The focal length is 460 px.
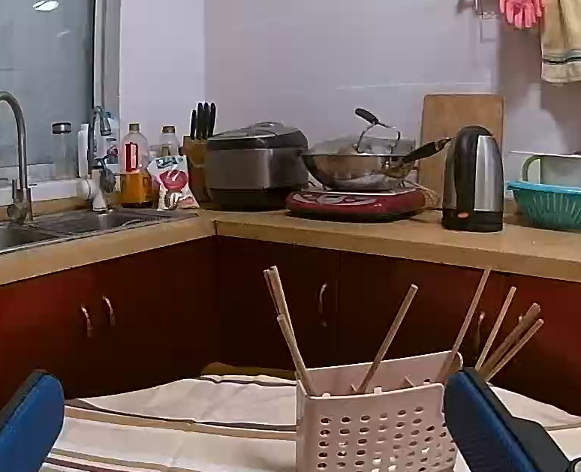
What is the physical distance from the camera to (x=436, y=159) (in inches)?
52.04

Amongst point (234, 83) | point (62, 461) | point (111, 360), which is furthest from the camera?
point (234, 83)

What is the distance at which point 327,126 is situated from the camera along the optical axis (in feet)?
5.198

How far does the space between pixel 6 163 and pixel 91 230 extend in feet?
1.736

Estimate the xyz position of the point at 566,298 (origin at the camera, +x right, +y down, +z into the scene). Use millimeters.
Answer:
(503, 109, 728)

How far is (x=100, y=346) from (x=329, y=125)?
106.4 centimetres

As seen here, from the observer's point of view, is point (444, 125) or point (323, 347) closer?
point (323, 347)

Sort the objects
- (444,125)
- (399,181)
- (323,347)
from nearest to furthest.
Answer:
(323,347) < (399,181) < (444,125)

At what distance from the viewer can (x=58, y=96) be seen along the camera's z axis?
148.9 centimetres

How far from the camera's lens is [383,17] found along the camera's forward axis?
55.12 inches

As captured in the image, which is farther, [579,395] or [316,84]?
[316,84]

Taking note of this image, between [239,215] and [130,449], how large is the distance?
2.528ft

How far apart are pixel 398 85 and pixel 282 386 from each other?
107.6 cm

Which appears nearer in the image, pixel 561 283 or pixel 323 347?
pixel 561 283

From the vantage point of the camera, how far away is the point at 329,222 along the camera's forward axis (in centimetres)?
108.9

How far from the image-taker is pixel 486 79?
1257mm

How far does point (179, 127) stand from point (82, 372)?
0.959 m

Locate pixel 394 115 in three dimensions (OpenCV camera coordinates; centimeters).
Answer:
(34.0, -38.8, 144.2)

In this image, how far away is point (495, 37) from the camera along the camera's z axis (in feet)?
3.974

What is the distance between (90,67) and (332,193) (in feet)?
3.637

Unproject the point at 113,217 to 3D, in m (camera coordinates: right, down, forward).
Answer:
(-0.481, -0.051, 1.199)

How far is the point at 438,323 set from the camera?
2.882 ft

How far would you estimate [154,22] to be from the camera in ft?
5.283
